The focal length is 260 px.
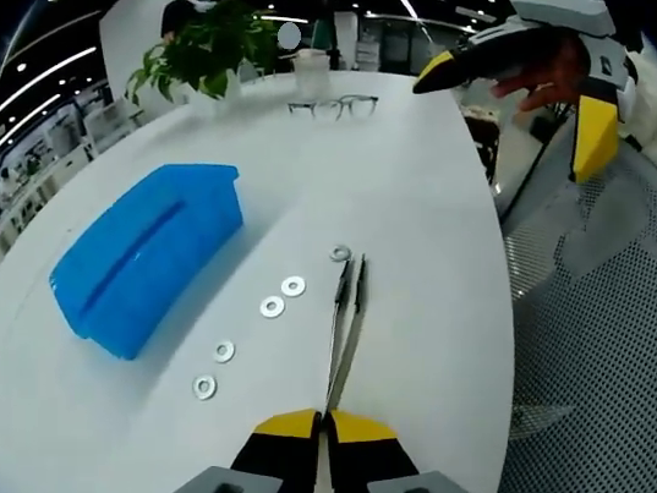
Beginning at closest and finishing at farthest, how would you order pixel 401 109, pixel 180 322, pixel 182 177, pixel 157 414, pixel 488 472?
pixel 488 472
pixel 157 414
pixel 180 322
pixel 182 177
pixel 401 109

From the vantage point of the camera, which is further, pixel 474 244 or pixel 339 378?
pixel 474 244

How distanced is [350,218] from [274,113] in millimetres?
420

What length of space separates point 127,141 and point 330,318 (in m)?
0.930

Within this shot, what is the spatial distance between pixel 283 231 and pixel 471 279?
15.3 cm

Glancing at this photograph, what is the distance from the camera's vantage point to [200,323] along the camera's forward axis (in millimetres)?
151

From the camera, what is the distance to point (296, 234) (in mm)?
208

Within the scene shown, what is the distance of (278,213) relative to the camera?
23.1 cm

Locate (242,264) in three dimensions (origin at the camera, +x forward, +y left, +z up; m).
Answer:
(0.187, 0.064, -0.013)

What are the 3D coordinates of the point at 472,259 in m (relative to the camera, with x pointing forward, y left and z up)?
(0.183, -0.114, -0.007)

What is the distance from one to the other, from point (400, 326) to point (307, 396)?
0.226ft

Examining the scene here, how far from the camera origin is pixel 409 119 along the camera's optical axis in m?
0.452

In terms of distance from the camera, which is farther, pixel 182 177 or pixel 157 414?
pixel 182 177

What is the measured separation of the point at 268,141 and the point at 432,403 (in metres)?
0.389

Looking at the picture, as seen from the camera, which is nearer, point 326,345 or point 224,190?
point 326,345

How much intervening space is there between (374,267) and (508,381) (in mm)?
120

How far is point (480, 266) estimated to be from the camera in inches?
7.02

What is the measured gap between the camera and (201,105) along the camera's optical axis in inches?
21.25

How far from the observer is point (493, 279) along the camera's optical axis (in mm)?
168

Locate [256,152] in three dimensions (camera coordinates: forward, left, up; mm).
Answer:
(343, 101, 137)

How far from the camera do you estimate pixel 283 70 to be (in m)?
1.517

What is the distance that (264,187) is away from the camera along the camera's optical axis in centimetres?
26.6

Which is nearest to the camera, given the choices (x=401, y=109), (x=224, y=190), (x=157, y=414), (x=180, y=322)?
(x=157, y=414)
